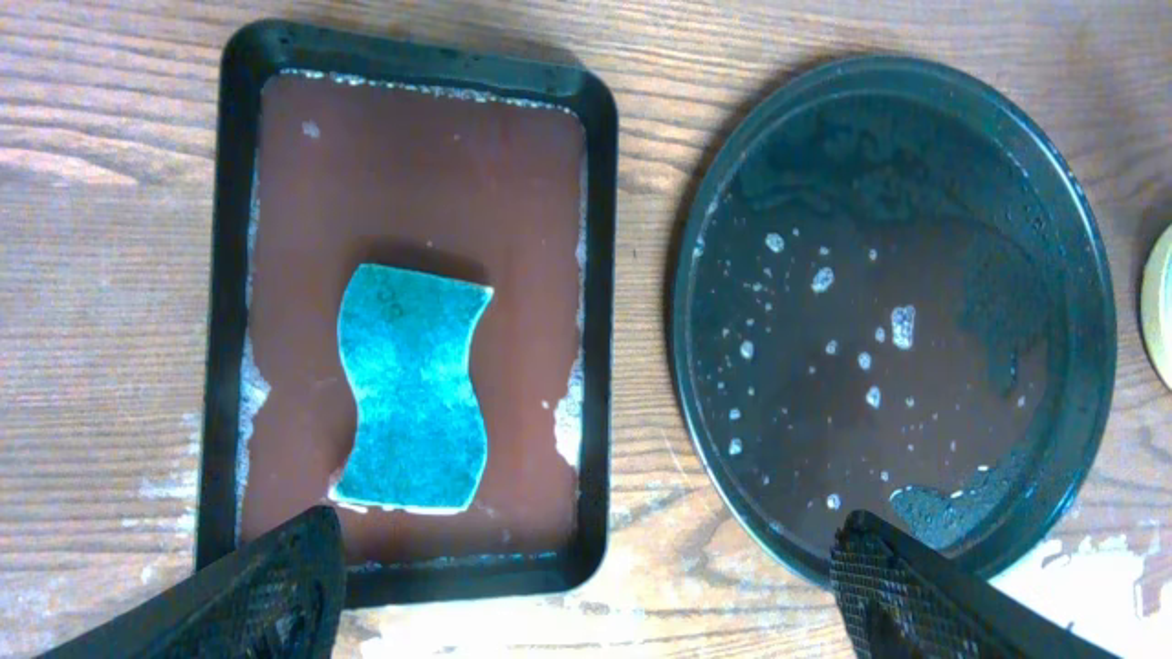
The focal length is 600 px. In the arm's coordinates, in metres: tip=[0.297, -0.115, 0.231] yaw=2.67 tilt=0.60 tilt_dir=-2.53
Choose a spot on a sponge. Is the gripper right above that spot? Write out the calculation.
Sponge: at (412, 412)
Where the gripper would land: (456, 423)
Error right in the picture ≈ -0.022 m
Error up in the picture ≈ 0.006 m
Picture right, in the arm's axes = (cos(yaw), sin(yaw)) = (cos(2.67), sin(2.67)) = (-0.891, 0.454)
Picture up, in the arm's axes = (-sin(yaw), cos(yaw)) = (-0.454, -0.891)
Move = error right × picture right + error up × picture up = -0.022 × (-0.891, 0.454) + 0.006 × (-0.454, -0.891) = (0.017, -0.015) m
Target = tip + move = (0.297, -0.115) + (0.017, -0.015) = (0.314, -0.130) m
Distance to move = √(0.017² + (-0.015)²) = 0.023 m
Lined up (within 0.02 m)? 0.023 ≥ 0.02, so no
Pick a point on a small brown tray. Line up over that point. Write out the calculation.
Small brown tray: at (292, 218)
Where the gripper would land: (456, 423)
Error right in the picture ≈ -0.083 m
Error up in the picture ≈ 0.103 m
Picture right, in the arm's axes = (cos(yaw), sin(yaw)) = (cos(2.67), sin(2.67)) = (-0.891, 0.454)
Picture up, in the arm's axes = (-sin(yaw), cos(yaw)) = (-0.454, -0.891)
Move = error right × picture right + error up × picture up = -0.083 × (-0.891, 0.454) + 0.103 × (-0.454, -0.891) = (0.027, -0.129) m
Target = tip + move = (0.297, -0.115) + (0.027, -0.129) = (0.324, -0.244) m
Distance to move = √(0.027² + (-0.129)²) = 0.132 m
Lined up before moving (within 0.02 m)? 0.132 ≥ 0.02, so no
